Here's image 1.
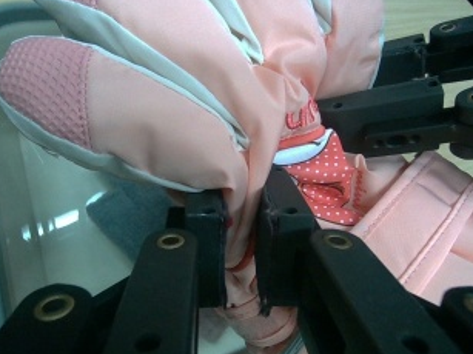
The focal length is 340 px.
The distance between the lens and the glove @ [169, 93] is 7.3 centimeters.
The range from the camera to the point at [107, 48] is 7.1 centimeters.
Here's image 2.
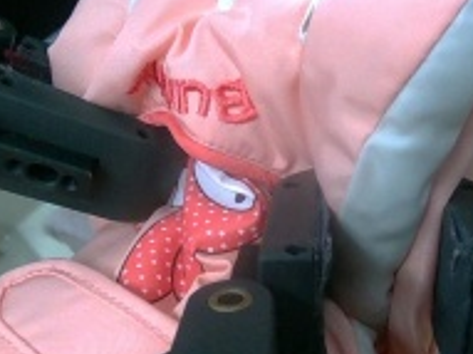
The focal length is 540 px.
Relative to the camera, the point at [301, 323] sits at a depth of 7.1 centimeters.
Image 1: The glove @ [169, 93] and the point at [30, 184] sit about 20.3 centimeters from each other.
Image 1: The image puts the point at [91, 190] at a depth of 23.9 centimeters.
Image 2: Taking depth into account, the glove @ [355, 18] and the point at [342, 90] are 1.0 centimeters apart.
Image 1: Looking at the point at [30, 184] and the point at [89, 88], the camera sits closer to the point at [89, 88].
